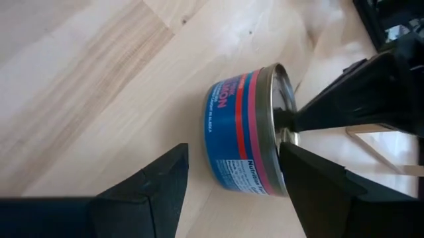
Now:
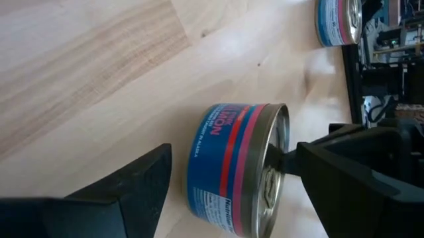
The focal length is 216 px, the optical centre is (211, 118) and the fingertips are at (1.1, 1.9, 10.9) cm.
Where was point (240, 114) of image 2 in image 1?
[240, 82]
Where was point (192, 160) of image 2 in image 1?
[208, 136]
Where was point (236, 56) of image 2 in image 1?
[223, 30]
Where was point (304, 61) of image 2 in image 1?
[302, 14]
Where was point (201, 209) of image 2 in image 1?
[228, 178]
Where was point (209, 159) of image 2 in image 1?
[223, 131]
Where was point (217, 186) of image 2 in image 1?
[237, 153]
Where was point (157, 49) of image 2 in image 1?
[144, 47]
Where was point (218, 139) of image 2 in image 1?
[226, 110]
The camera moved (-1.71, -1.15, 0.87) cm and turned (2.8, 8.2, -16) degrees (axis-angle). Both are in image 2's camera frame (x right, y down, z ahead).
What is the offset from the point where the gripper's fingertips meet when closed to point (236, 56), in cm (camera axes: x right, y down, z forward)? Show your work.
Same point in image 1: (223, 30)
Lens distortion: small
With the camera's turn undone = (223, 30) rotated by (-2.8, -8.2, 16) degrees = (214, 45)
Disparity in x = 214 - 236 = -22 px
Pixels from centre = 214 - 211 = 3 px
Depth = (focal length * move right - pixels from centre * move ahead) / disparity = (216 * (-1.71) - 3 * 0.87) / (-22) = (-369.36 - 2.61) / (-22) = -371.97 / (-22) = 16.9 cm
Right of the camera = (x - centre x) * depth / focal length = (236 - 211) * 16.9 / 216 = 2.0 cm
Down from the camera = (y - centre y) * depth / focal length = (56 - 118) * 16.9 / 216 = -4.9 cm
Offset = (right, down, depth) - fingertips = (2.0, -4.9, 16.9) - (1.1, 1.9, 10.9) = (0.9, -6.8, 6.0) cm
Between the fingers? no
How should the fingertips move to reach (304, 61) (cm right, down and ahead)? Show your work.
Same point in image 1: (302, 14)
Lens distortion: small
With the camera's turn undone = (302, 14) rotated by (-2.8, -8.2, 16) degrees = (288, 54)
Disparity in x = 288 - 304 = -16 px
Pixels from centre = 288 - 211 = 77 px
Depth = (focal length * move right - pixels from centre * move ahead) / disparity = (216 * (-1.71) - 77 * 0.87) / (-16) = (-369.36 - 66.99) / (-16) = -436.35 / (-16) = 27.3 cm
Right of the camera = (x - centre x) * depth / focal length = (304 - 211) * 27.3 / 216 = 11.8 cm
Down from the camera = (y - centre y) * depth / focal length = (61 - 118) * 27.3 / 216 = -7.2 cm
Offset = (right, down, depth) - fingertips = (11.8, -7.2, 27.3) - (1.1, 1.9, 10.9) = (10.7, -9.1, 16.4) cm
Between the fingers? no
